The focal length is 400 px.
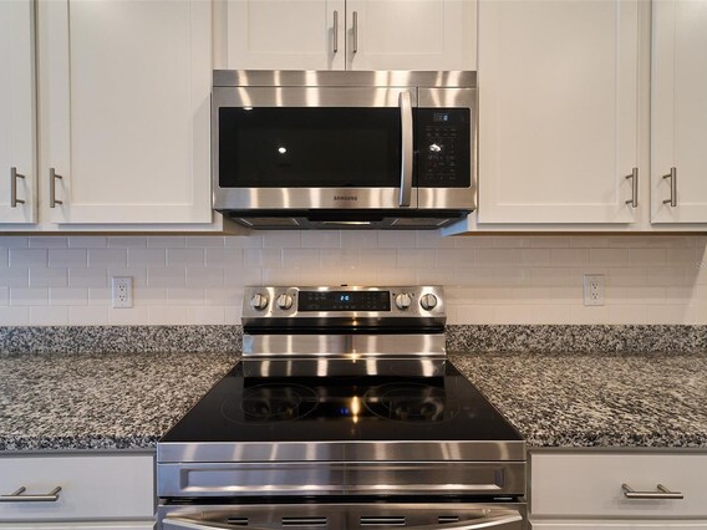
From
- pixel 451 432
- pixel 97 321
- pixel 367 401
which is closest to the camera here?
pixel 451 432

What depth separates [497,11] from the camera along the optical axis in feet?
4.03

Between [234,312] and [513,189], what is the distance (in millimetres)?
1091

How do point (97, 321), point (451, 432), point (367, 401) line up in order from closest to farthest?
point (451, 432)
point (367, 401)
point (97, 321)

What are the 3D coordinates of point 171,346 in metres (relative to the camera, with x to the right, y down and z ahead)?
(-0.70, 0.31, 1.52)

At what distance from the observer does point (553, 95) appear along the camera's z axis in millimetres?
1246

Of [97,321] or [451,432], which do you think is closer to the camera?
[451,432]

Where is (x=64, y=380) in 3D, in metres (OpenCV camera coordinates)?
(-0.86, 0.34, 1.16)

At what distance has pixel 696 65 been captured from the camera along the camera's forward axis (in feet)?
4.10

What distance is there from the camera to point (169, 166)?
3.98 feet

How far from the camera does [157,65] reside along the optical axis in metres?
1.20

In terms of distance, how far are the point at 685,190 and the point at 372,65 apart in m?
1.04

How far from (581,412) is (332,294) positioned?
809mm

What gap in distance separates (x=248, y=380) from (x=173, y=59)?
40.3 inches

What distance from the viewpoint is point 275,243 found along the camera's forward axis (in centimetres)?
155

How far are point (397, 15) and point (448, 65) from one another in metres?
0.22

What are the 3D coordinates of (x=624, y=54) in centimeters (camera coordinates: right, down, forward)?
(83, -65, 125)

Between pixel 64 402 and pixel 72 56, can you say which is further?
pixel 72 56

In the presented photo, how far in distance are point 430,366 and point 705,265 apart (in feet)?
3.83

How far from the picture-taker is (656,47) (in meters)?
1.25

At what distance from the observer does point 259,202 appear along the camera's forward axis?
1175mm

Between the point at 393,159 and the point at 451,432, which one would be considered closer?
the point at 451,432

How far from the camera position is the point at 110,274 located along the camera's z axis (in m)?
1.51
